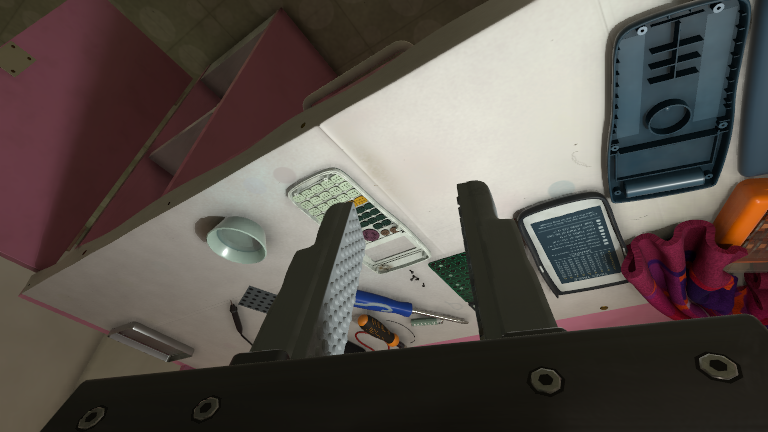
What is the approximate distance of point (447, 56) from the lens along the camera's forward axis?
10.94 inches

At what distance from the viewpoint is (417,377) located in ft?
0.198

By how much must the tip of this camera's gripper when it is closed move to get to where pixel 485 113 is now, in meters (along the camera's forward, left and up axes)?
(0.157, -0.067, 0.077)

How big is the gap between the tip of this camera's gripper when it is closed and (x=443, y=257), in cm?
30.9

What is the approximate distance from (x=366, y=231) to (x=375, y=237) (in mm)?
13

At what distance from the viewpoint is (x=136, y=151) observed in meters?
0.838

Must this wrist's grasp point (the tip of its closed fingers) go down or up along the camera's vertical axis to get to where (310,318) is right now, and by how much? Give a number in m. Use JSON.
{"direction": "down", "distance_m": 0.024}

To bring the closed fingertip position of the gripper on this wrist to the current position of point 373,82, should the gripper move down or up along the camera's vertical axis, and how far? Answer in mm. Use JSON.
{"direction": "up", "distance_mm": 102}

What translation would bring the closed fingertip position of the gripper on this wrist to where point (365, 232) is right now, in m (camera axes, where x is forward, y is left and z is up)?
(0.274, 0.028, -0.017)

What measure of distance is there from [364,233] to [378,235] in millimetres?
15

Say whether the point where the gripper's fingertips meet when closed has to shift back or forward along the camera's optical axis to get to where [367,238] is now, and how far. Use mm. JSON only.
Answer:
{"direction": "forward", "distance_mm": 281}

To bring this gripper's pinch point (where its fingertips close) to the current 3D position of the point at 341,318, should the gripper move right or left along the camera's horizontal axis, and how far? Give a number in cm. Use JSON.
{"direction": "left", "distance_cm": 2.1}

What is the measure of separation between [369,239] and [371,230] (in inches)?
0.62

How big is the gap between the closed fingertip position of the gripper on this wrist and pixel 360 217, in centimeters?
25.8

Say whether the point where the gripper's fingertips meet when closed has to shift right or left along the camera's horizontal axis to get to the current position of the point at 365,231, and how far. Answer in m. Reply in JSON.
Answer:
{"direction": "left", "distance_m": 0.028}

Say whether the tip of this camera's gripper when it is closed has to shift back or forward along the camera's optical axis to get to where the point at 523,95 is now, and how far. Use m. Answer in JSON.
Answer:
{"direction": "forward", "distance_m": 0.142}

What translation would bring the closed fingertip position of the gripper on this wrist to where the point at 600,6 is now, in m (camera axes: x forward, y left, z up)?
(0.093, -0.119, 0.124)

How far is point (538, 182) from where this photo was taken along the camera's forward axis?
1.168ft

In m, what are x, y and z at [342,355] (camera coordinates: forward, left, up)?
(0.067, 0.007, -0.023)

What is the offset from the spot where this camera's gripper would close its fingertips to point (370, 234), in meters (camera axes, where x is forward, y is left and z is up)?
(0.275, 0.023, -0.019)
